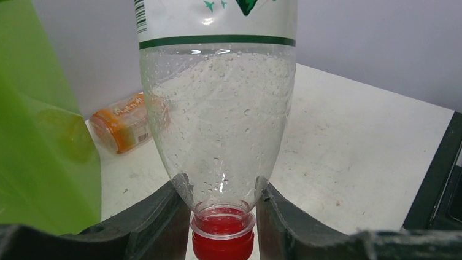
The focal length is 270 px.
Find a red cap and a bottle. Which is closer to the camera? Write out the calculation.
Red cap: pixel (222, 230), depth ~ 11.4 cm
Bottle: pixel (216, 45), depth ~ 8.8 cm
Comparison: 8.8 < 11.4
Answer: bottle
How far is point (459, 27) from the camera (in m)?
0.590
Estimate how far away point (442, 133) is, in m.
0.582
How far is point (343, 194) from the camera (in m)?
0.476
